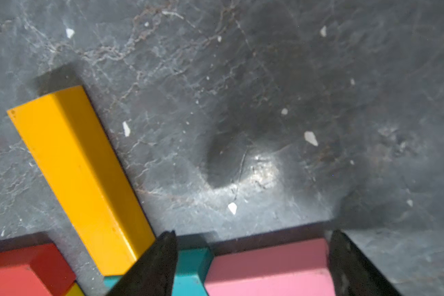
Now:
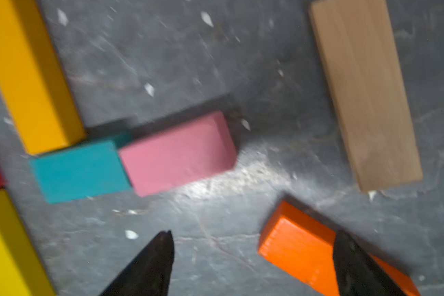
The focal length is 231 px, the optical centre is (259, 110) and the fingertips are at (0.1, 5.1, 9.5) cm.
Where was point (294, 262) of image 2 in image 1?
out of view
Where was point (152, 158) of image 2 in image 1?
out of view
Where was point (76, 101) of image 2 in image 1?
[146, 213]
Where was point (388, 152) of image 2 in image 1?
out of view
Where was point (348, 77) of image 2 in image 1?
out of view
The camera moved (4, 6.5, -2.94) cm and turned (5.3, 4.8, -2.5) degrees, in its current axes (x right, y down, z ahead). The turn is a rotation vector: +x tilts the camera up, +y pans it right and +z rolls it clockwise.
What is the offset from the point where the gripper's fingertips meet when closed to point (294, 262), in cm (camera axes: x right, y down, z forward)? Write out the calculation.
Match in image 1: out of view, so can't triangulate
Depth ≈ 13.2 cm
Right of the camera ≈ 2.0 cm
Down from the camera ≈ 8.1 cm
Offset = (right, down, depth) - fingertips = (2.0, 8.1, 13.2) - (0.1, 5.1, 9.5) = (1.9, 3.0, 3.7) cm
Between the fingers? no
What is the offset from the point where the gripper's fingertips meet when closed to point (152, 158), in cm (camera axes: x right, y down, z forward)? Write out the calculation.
Match in image 1: out of view, so can't triangulate
Depth ≈ 12.8 cm
Right of the camera ≈ -5.9 cm
Down from the camera ≈ 2.5 cm
Offset = (right, down, depth) - fingertips = (-5.9, 2.5, 12.8) - (0.1, 5.1, 9.5) = (-6.0, -2.6, 3.3) cm
Between the fingers? no
